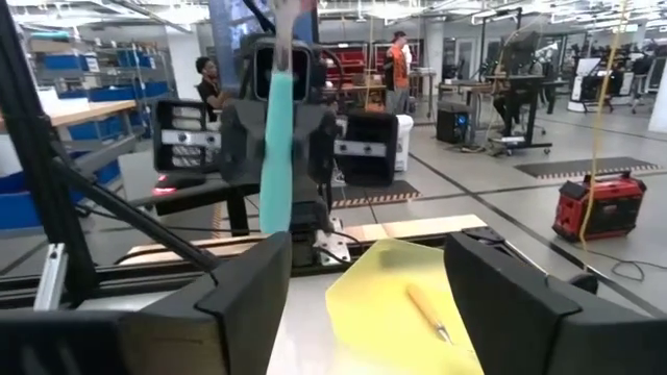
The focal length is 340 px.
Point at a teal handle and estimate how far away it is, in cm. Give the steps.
Pixel: (276, 166)
Endpoints: (265, 152), (291, 153)
Span in pixels = sqrt((291 - 265)^2 + (153 - 152)^2) = 26 px
True span ≈ 1.4 cm
Depth = focal length * true span / span in pixels = 340 * 1.4 / 26 = 18.3 cm
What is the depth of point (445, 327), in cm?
45.7
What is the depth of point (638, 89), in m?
5.114
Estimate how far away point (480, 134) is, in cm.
497.9
